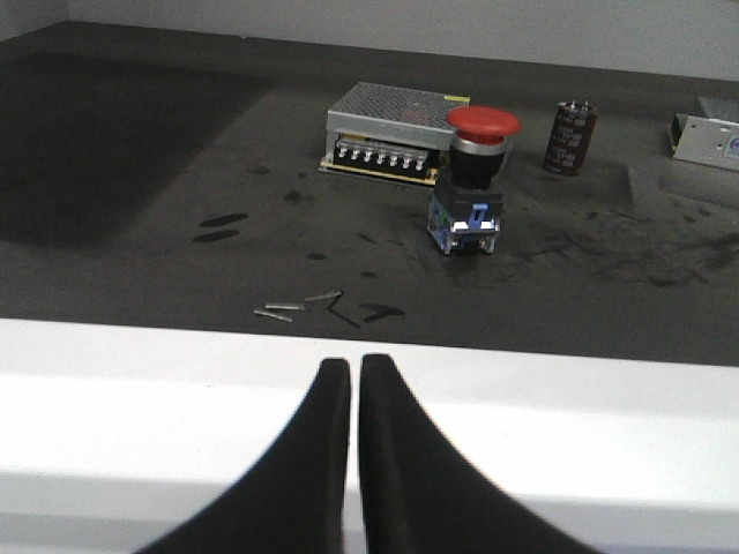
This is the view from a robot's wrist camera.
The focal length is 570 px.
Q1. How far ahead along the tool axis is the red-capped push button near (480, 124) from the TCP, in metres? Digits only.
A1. 0.196

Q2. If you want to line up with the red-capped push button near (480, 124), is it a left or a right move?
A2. right

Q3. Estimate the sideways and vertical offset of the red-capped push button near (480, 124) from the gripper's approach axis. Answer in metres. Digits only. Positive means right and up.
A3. [0.068, 0.025]

